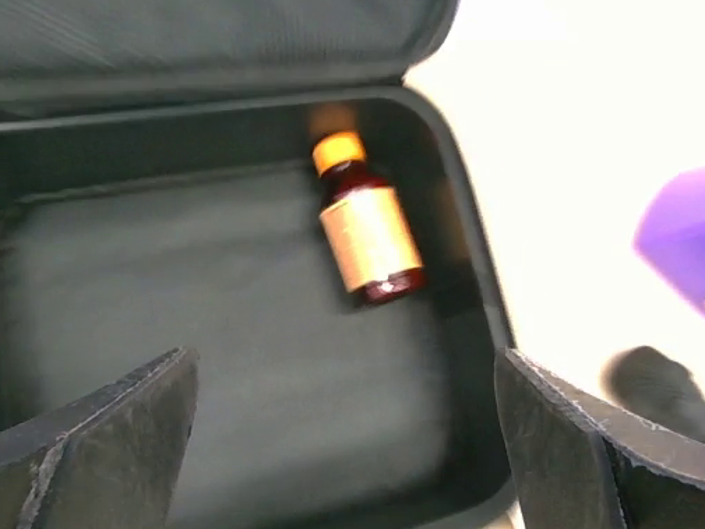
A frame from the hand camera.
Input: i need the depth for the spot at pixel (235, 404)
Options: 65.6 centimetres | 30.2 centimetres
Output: 30.2 centimetres
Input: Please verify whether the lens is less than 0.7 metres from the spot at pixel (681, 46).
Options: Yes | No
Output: Yes
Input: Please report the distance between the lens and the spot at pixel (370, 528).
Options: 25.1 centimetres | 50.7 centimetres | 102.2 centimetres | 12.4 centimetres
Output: 25.1 centimetres
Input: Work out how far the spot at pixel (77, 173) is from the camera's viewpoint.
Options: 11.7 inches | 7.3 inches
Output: 11.7 inches
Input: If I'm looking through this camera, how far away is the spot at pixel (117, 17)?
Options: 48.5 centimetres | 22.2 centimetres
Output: 22.2 centimetres
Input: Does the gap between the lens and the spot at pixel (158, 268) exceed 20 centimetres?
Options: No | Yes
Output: Yes
